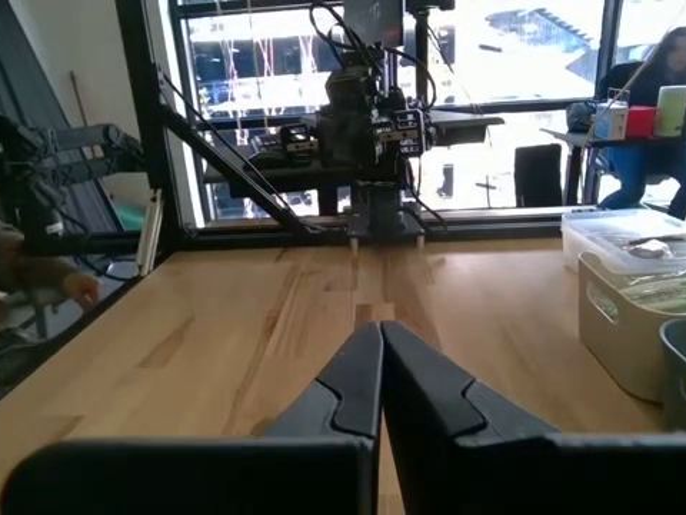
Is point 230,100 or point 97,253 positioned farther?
point 230,100

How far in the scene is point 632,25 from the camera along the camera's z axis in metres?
3.11

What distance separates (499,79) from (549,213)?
291.4 cm

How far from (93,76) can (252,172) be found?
300.9cm

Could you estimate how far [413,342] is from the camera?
92mm

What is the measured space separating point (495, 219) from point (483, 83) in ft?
9.57

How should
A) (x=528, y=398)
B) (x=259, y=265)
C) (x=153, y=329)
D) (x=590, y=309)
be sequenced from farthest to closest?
(x=259, y=265), (x=153, y=329), (x=590, y=309), (x=528, y=398)

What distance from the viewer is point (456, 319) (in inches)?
20.05

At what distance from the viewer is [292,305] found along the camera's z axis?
0.56 m

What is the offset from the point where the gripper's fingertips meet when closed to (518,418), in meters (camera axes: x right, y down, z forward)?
(0.013, 0.003, -0.046)

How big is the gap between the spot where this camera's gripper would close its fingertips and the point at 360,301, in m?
0.46

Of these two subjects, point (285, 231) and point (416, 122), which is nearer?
point (416, 122)

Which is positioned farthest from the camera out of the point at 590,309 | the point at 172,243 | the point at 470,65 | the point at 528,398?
the point at 470,65

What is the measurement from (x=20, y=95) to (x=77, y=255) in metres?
2.34

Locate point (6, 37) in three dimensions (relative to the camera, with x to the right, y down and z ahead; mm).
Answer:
(-1835, -1195, 2508)

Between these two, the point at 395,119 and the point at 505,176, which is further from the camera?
the point at 505,176

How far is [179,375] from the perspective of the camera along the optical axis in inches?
17.19

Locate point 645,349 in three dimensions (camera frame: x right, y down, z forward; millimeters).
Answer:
(227, 69, 348)

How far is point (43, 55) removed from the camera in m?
3.12

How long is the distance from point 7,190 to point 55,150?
0.10 meters

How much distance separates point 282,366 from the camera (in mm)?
441

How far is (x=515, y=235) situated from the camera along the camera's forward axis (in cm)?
74.6

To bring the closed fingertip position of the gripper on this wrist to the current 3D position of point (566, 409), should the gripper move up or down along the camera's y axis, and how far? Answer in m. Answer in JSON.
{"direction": "down", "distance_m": 0.101}

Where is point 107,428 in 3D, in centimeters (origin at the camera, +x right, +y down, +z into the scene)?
(-18.8, 13.6, 36.9)

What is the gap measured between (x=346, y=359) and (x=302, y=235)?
0.69m

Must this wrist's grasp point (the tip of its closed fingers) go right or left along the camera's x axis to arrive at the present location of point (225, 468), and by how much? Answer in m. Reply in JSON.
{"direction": "left", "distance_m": 0.019}

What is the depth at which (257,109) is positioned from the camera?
139.04 inches
